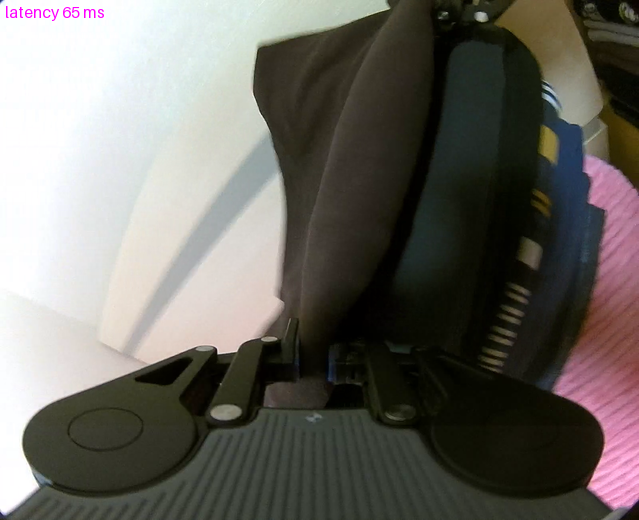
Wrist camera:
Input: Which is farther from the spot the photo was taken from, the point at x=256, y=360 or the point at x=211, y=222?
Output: point at x=211, y=222
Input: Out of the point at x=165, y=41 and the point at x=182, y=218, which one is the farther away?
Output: point at x=182, y=218
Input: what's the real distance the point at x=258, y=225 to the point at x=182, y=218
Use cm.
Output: 12.0
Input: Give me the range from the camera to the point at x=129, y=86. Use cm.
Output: 26.7
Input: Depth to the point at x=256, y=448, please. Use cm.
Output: 5.1
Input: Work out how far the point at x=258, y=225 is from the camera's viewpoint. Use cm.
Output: 44.1
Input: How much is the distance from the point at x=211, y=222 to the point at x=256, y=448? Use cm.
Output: 42.2
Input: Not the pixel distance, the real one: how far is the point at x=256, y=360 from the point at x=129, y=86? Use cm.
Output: 37.2
